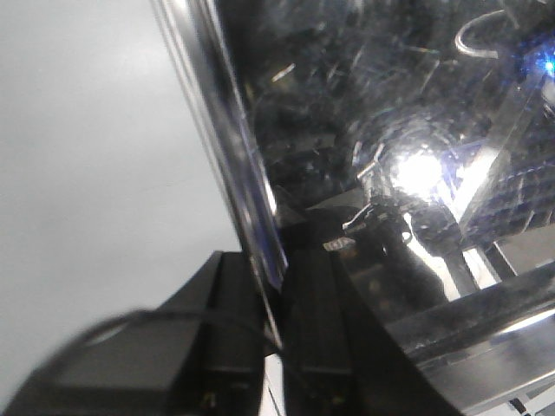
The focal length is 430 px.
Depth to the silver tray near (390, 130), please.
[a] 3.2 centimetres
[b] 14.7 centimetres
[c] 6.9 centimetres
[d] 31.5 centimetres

b

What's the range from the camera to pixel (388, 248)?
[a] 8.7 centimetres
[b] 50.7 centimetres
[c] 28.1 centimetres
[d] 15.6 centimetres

d

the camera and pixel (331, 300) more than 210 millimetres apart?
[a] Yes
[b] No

b

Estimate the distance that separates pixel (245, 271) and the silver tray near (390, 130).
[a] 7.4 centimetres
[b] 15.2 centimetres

a

